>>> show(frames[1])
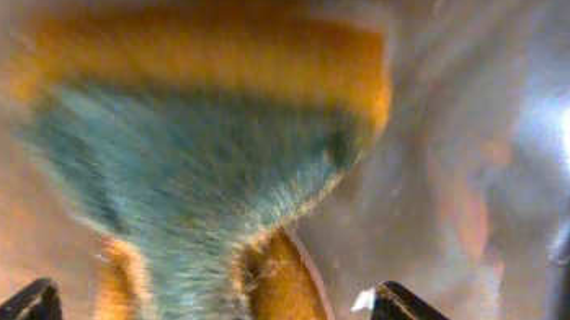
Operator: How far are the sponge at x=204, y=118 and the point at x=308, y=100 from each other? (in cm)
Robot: 1.7
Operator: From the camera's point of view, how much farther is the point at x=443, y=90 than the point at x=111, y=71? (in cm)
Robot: 2.6
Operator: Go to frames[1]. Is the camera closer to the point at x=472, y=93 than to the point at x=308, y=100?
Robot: No
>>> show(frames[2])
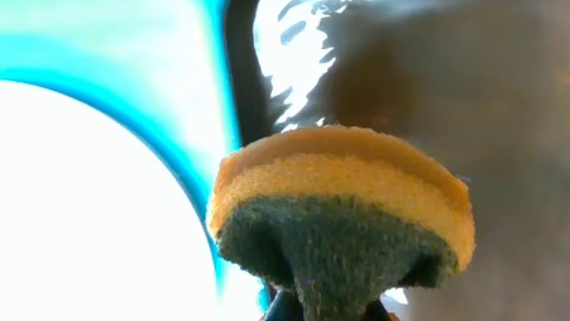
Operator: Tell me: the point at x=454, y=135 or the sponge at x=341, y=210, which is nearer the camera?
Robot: sponge at x=341, y=210
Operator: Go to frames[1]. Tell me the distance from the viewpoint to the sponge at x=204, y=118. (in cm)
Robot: 8.4
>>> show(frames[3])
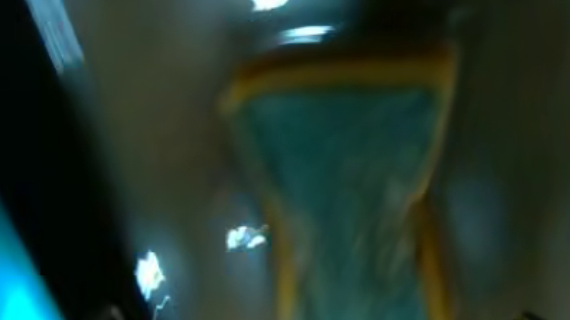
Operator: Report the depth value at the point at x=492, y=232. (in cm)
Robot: 13.5
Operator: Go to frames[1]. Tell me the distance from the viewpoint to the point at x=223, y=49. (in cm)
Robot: 8.0
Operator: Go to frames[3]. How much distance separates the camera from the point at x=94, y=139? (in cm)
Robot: 14.0
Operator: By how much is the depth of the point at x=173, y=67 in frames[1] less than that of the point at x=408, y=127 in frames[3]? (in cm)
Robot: 2.1
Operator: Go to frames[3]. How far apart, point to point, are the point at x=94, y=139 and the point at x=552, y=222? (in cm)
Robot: 13.5
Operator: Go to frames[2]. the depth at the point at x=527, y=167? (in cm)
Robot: 17.7
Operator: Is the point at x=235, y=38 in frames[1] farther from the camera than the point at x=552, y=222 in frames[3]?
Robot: No
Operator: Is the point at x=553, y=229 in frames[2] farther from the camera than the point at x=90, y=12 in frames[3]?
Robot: Yes
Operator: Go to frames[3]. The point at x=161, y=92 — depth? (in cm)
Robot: 13.2
